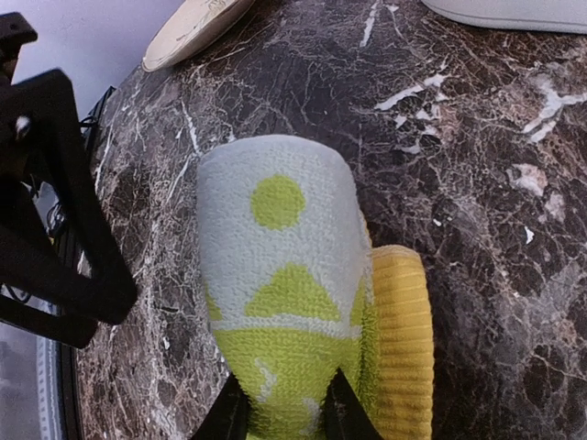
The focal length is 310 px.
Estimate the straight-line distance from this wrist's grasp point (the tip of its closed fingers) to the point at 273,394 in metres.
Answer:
0.027

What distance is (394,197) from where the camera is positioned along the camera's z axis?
12.2cm

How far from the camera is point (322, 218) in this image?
0.084 metres

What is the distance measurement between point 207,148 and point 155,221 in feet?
0.211

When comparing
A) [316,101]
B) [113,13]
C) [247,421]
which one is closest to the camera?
[247,421]

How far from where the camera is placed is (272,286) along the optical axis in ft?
0.255

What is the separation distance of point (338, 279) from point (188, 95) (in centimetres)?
24.7

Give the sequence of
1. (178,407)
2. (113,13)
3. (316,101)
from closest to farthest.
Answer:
1. (178,407)
2. (316,101)
3. (113,13)

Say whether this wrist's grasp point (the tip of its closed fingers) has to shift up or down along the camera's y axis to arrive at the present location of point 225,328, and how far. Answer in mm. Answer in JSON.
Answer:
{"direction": "up", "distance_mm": 24}

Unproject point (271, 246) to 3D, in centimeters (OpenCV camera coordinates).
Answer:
(-0.3, 0.6, 8.1)

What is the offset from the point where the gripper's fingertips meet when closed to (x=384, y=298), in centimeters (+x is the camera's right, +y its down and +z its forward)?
(3.1, -2.7, 0.1)

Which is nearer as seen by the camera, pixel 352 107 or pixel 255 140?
pixel 255 140

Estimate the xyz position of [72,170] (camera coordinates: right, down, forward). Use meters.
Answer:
(-0.065, -0.016, 0.081)

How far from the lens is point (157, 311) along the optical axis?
176mm

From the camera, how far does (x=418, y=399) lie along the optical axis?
0.078 meters

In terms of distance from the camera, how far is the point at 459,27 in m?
0.131

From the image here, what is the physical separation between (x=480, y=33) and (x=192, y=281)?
20.8 centimetres

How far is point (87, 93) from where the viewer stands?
19.62 inches

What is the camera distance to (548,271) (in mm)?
79

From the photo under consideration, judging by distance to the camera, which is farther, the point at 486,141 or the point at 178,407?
the point at 178,407

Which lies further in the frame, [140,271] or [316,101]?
[140,271]

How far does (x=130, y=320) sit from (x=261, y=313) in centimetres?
15.7

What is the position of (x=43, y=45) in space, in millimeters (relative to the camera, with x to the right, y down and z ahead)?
(-432, -314, 386)

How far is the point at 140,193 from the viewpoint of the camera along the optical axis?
242 millimetres

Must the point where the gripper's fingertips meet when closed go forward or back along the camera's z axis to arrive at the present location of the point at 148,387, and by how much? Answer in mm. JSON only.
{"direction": "forward", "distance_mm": 64}

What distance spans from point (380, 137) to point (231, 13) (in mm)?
213
